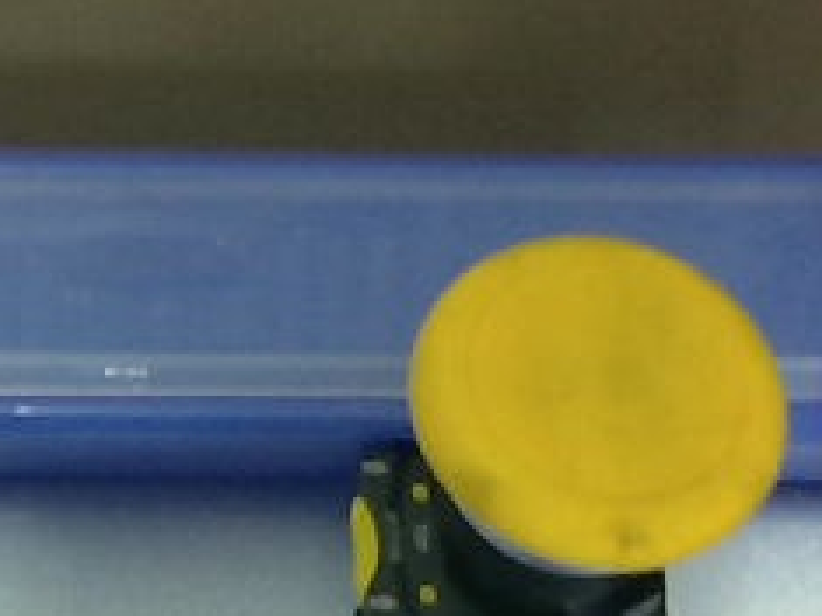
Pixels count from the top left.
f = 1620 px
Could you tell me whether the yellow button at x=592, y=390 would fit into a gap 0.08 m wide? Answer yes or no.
yes
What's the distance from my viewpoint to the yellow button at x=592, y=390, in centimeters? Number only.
16.3
